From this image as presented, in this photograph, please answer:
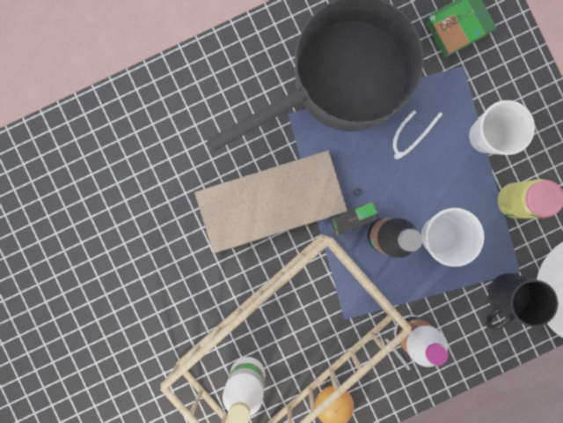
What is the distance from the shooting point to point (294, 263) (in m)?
1.11

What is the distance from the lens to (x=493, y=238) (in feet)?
3.67

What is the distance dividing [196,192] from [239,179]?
0.07 meters

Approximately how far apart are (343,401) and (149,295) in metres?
0.37

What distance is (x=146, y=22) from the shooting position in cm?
181.5

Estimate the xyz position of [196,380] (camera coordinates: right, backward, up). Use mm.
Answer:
(-146, -1118, -290)

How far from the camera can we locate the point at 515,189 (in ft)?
3.42

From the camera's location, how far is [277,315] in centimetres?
111.9

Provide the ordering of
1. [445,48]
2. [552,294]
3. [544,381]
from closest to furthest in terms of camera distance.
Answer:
[552,294], [445,48], [544,381]

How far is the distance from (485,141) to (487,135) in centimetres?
10.9

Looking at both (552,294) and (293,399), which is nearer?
(552,294)

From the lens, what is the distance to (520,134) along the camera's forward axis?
1053 millimetres

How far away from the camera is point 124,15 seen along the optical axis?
181.5 centimetres

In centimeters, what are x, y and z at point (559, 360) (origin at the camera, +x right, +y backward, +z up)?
(68.8, -160.5, -36.9)

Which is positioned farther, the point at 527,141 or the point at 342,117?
the point at 342,117

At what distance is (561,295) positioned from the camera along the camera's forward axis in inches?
43.88

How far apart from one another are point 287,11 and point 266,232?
0.38m
